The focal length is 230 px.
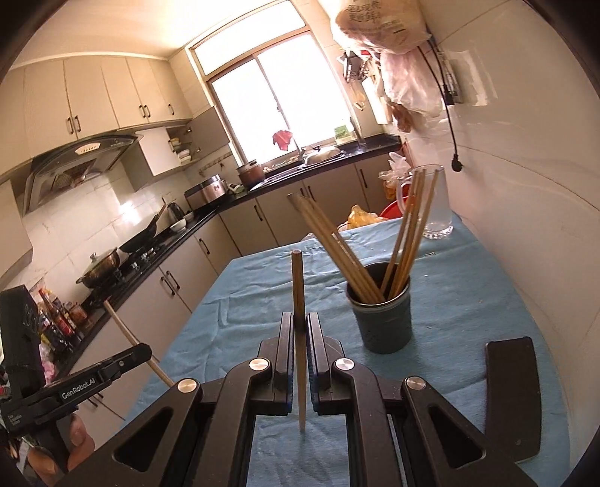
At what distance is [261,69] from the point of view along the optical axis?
156.4cm

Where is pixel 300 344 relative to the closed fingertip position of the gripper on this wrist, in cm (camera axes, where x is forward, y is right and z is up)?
(-1.7, 0.1, -0.7)

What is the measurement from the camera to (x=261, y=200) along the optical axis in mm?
1614

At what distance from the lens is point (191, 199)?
1.690m

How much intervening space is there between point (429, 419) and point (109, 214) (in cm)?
192.4

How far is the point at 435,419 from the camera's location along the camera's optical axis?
0.160ft

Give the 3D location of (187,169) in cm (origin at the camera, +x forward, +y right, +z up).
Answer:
(212.8, -115.2, 96.0)

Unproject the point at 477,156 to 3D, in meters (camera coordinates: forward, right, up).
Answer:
(0.407, 0.468, 0.263)

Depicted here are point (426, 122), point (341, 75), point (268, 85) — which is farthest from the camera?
point (268, 85)

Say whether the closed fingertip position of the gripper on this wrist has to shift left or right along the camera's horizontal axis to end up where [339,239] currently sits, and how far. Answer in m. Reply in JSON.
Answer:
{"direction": "right", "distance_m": 0.054}

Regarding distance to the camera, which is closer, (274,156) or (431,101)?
(431,101)

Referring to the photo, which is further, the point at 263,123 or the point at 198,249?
the point at 263,123

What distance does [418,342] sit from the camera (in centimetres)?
26.8

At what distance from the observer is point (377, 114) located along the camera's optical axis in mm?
1362

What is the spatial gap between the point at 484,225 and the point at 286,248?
23.70 inches

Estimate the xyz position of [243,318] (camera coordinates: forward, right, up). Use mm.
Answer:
(468, -110, -126)

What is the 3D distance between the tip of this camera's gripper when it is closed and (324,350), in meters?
0.043

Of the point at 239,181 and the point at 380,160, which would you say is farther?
the point at 239,181

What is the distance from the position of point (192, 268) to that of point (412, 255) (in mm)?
1375

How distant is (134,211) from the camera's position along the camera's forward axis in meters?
1.525

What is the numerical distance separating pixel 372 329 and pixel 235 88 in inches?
92.86

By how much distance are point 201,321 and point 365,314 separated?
0.422 metres

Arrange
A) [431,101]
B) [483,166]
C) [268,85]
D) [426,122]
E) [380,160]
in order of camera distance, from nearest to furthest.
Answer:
[483,166], [431,101], [426,122], [380,160], [268,85]

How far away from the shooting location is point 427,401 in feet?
0.173

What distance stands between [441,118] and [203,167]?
2.169 metres

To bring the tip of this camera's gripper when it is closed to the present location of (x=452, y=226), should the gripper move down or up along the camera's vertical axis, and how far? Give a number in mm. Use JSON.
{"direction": "up", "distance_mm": 112}

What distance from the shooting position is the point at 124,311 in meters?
0.850
